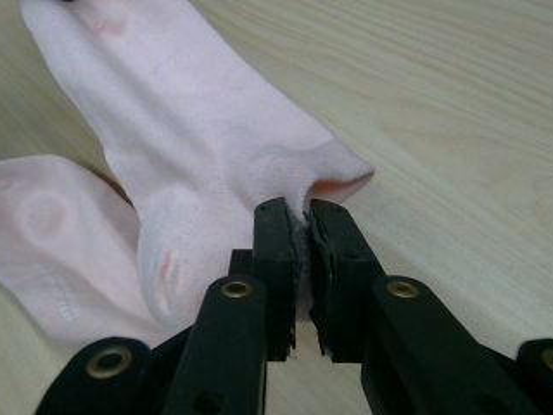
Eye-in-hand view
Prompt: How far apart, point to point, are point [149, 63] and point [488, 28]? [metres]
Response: 0.199 meters

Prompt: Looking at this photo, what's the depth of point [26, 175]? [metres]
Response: 0.221 meters

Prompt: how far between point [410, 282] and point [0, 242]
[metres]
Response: 0.228 meters

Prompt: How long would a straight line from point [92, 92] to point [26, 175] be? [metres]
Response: 0.125 meters

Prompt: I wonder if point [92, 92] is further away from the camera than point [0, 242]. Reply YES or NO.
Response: NO

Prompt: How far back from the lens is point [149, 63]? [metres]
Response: 0.153 meters

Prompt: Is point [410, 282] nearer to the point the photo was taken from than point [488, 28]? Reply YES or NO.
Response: YES

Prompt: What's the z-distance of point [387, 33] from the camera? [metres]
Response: 0.236 meters

